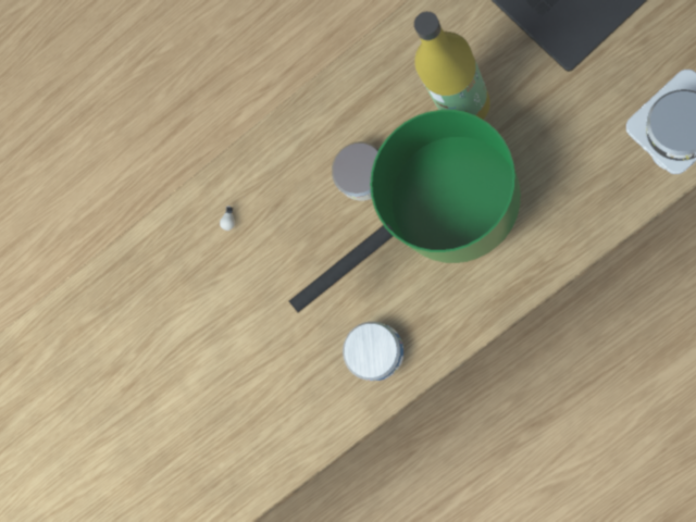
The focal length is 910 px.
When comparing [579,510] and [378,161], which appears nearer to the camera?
[378,161]

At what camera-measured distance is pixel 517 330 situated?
1.983m

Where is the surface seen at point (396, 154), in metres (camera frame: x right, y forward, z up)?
(0.070, 1.318, 0.154)

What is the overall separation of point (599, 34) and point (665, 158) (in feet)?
0.856

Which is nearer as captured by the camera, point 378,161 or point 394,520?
point 378,161

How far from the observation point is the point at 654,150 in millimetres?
1146

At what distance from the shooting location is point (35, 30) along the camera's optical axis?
246.1 cm

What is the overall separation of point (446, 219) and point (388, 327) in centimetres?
18.3

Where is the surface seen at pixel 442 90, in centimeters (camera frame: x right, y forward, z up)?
(12.4, 119.2, 22.4)

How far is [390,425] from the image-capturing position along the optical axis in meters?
2.028

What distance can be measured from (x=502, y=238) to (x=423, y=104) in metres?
0.245

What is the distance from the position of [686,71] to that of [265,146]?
0.637m

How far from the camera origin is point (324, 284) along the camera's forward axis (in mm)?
1233

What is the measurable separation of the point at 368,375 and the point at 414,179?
0.300m

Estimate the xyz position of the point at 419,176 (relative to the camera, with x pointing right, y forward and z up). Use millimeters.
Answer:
(107, 1356, 126)

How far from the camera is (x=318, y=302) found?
137.4 cm

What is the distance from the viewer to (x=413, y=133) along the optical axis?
4.265 feet

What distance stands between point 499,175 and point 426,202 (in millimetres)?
114

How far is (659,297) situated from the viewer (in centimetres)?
191.0

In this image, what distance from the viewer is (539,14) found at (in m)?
1.335
